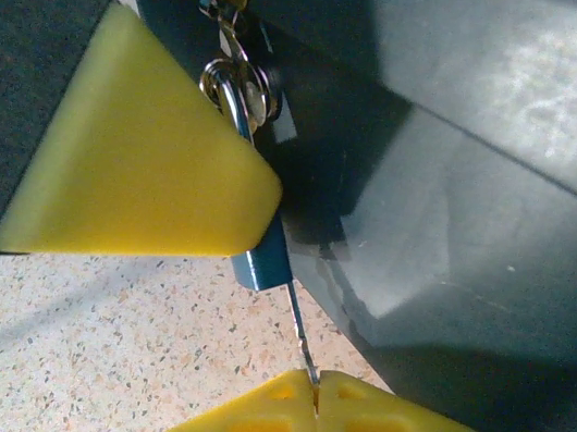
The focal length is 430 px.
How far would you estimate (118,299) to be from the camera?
0.212m

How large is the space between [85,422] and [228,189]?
165 millimetres

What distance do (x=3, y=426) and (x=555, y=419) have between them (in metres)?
0.235

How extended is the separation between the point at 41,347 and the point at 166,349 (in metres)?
0.080

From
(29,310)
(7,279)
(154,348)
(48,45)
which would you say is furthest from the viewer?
(7,279)

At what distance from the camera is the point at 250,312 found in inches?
6.91

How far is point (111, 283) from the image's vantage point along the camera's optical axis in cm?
22.0

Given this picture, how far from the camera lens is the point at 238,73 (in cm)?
8.6

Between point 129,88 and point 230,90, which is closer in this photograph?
point 129,88

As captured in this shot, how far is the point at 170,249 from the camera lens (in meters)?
0.069

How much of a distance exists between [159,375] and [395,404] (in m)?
0.133

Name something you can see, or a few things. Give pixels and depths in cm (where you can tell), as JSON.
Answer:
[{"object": "padlock", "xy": [266, 262], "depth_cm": 8.0}, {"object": "key", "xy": [296, 316]}]

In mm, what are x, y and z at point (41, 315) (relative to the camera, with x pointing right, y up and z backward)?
(-131, -53, -230)

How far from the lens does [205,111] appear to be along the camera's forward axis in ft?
0.213

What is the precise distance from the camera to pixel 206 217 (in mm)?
70

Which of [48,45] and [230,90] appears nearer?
[48,45]

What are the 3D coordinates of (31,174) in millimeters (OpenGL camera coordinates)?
(-32, 5, -55)

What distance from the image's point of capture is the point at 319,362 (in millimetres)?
152
